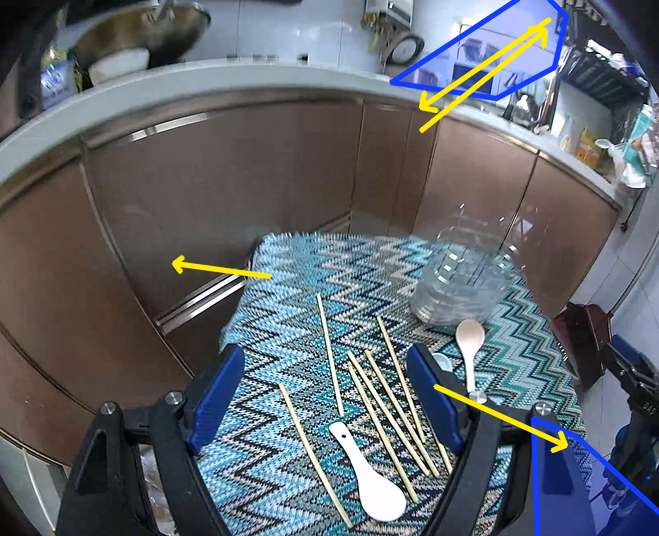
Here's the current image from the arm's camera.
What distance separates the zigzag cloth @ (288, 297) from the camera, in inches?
15.4

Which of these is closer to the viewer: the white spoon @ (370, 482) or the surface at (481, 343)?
white spoon @ (370, 482)

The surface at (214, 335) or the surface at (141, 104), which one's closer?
surface at (141, 104)

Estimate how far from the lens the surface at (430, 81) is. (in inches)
39.7

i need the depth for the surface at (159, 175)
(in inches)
10.6

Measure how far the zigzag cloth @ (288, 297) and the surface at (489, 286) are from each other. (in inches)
12.0

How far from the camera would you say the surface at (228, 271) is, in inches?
18.5

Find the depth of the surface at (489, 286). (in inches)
12.0

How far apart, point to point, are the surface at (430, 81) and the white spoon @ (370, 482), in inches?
64.2

